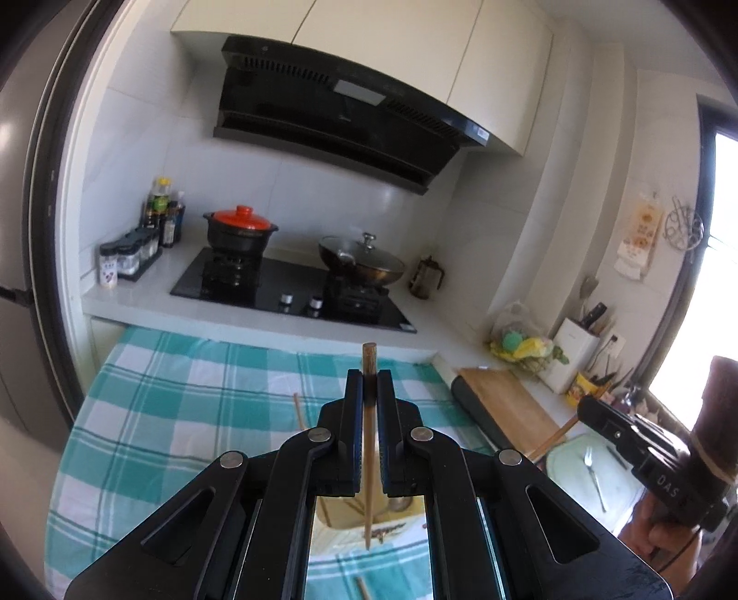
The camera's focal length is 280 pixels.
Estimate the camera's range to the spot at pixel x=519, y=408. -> 639 millimetres
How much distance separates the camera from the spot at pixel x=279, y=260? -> 1124 millimetres
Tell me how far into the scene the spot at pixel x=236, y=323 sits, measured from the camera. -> 630 millimetres
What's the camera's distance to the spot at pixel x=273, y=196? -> 1035 millimetres
